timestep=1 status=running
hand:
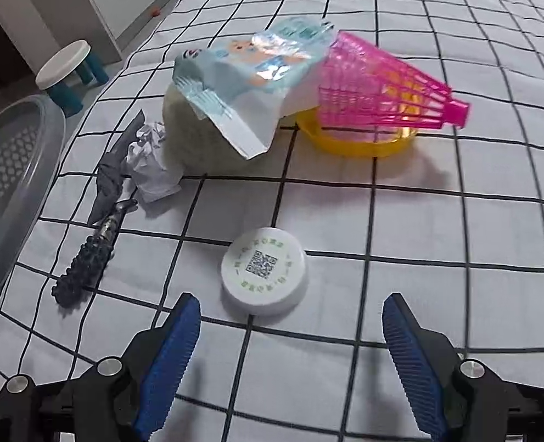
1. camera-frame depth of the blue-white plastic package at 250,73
129 mm
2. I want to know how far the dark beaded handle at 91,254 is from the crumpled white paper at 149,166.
60 mm
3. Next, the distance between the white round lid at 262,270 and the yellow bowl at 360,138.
90 mm
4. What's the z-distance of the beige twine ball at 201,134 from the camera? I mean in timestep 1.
159 mm
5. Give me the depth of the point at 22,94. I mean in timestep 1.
1472 mm
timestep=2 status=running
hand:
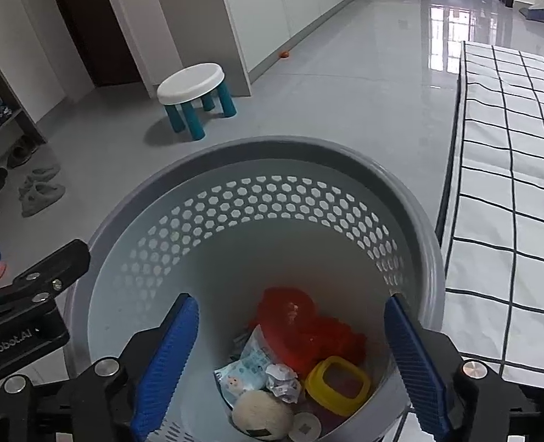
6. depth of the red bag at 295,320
356 mm
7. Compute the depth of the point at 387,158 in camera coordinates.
940 mm
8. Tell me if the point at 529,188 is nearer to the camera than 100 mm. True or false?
false
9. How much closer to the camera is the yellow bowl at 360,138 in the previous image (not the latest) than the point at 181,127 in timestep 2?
1104 mm
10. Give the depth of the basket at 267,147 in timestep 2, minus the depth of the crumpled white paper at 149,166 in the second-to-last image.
108 mm
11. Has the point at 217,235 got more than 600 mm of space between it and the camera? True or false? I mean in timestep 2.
false
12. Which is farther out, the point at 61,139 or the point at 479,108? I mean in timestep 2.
the point at 61,139
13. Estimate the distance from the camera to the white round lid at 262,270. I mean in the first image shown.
143 mm
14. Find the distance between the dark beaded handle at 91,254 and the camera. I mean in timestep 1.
170 mm
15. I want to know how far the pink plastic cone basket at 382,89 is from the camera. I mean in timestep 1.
134 mm
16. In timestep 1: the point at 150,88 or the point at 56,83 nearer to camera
the point at 150,88
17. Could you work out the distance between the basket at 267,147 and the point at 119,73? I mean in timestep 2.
2129 mm
